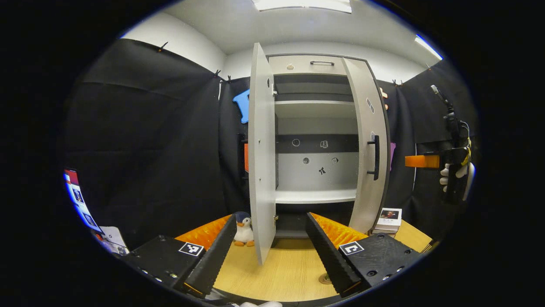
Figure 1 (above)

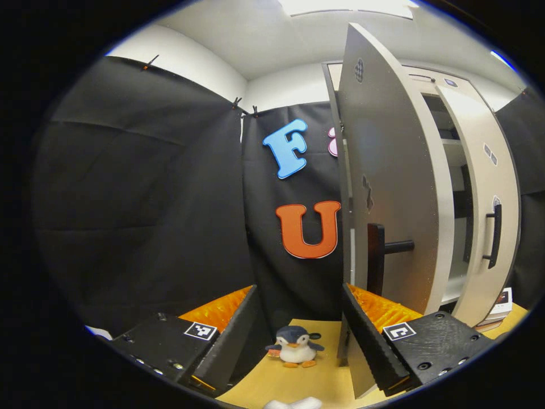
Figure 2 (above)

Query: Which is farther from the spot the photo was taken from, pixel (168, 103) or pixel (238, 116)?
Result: pixel (238, 116)
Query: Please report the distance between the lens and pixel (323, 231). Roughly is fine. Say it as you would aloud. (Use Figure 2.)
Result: thirty-three inches
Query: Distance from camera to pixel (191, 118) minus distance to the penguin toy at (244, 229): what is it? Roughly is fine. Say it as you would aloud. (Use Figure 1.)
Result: eight inches
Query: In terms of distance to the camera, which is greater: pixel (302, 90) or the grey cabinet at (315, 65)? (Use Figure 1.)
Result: pixel (302, 90)
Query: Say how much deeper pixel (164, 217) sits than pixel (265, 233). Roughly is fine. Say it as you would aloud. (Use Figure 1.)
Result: nine inches
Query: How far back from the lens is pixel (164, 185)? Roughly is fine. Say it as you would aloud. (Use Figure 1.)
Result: twenty-five inches
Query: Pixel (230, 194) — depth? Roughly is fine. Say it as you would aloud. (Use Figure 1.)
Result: forty-three inches
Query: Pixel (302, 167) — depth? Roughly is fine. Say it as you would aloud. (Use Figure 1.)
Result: twenty-nine inches
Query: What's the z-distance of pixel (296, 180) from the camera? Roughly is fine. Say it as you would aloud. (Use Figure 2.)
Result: thirty-six inches
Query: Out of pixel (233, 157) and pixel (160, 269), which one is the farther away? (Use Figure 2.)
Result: pixel (233, 157)
